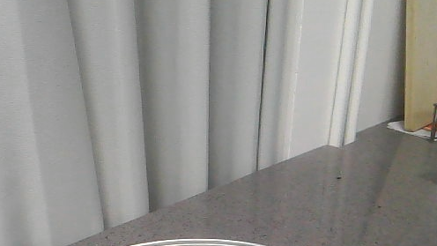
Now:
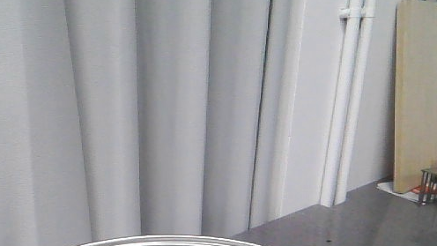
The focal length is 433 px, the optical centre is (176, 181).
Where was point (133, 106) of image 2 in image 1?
[132, 35]
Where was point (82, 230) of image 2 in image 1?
[86, 169]
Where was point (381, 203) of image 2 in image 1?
[392, 141]
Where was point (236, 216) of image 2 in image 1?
[243, 157]
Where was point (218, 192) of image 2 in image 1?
[225, 133]
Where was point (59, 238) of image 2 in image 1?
[63, 177]
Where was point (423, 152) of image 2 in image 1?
[435, 88]
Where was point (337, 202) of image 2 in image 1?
[346, 142]
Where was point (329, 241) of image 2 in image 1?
[339, 178]
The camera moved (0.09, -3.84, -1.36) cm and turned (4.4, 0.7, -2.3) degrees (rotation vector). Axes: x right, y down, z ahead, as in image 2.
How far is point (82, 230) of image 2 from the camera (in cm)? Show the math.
Match in image 1: (86, 169)
Lens distortion: small
Corrected for the turn = (86, 169) rotated by (-4.4, -0.7, 2.3) degrees = (80, 199)
Disparity in y = 199 - 230 = -31 px
Pixels from centre = 199 - 181 = 18 px
Depth = (focal length · move down - pixels from centre · move ahead) / disparity = (433 · (-3.84) - 18 · (-1.36)) / (-31) = (-1662.72 - (-24.48)) / (-31) = -1638.24 / (-31) = 52.8 cm
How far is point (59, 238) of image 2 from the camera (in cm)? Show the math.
Match in image 1: (63, 177)
Lens distortion: small
Corrected for the turn = (63, 177) rotated by (-4.4, -0.7, 2.3) degrees = (57, 206)
Disparity in y = 206 - 238 = -32 px
Pixels from centre = 206 - 181 = 25 px
Depth = (focal length · move down - pixels from centre · move ahead) / disparity = (433 · (-3.84) - 25 · (-1.36)) / (-32) = (-1662.72 - (-34)) / (-32) = -1628.72 / (-32) = 50.9 cm
